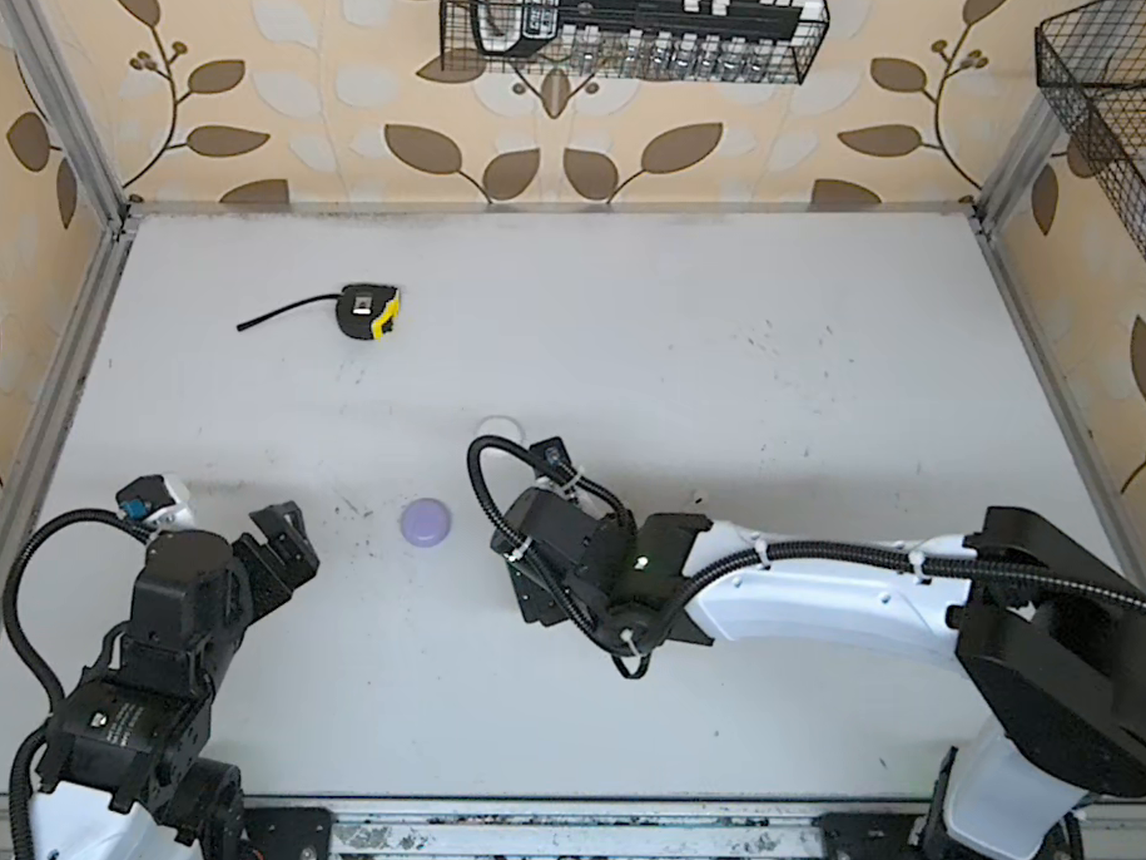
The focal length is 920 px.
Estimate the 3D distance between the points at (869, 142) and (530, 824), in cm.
88.3
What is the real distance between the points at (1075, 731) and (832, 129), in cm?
85.1
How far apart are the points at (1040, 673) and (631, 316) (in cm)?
69.2
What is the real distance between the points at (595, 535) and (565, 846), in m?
0.294
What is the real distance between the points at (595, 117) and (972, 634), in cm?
80.2
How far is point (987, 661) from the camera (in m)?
0.437
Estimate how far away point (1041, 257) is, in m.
1.175
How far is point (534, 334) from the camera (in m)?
1.093
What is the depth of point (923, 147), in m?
1.184
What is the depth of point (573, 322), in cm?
109.8
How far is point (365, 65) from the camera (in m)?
1.089
